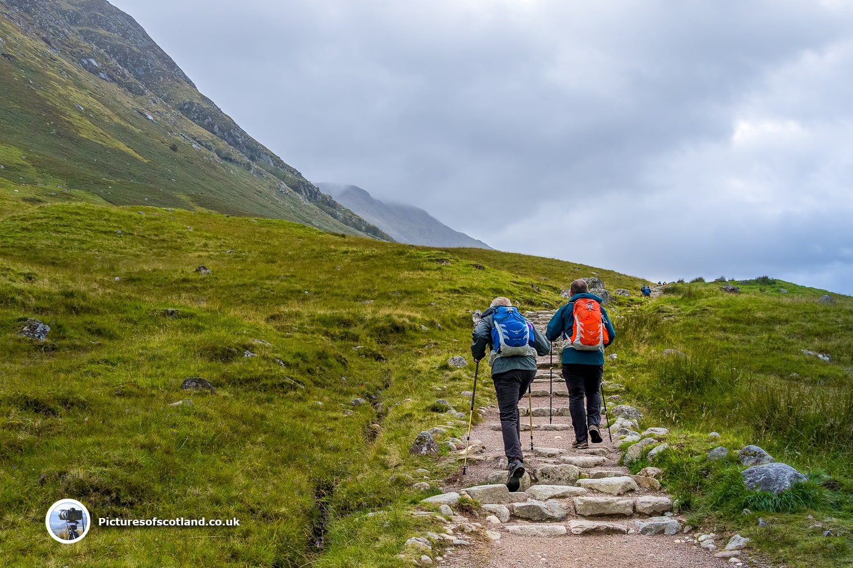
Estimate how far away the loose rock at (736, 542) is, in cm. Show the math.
Edge pixels: (724, 549), (748, 538)
True size ≈ 30.3 cm
Size in the image = sqrt((748 - 724)^2 + (549 - 538)^2) = 26 px
Focal length ≈ 450 px
Distance from the camera = focal length * true size / size in the image = 450 * 30.3 / 26 = 524.4 cm
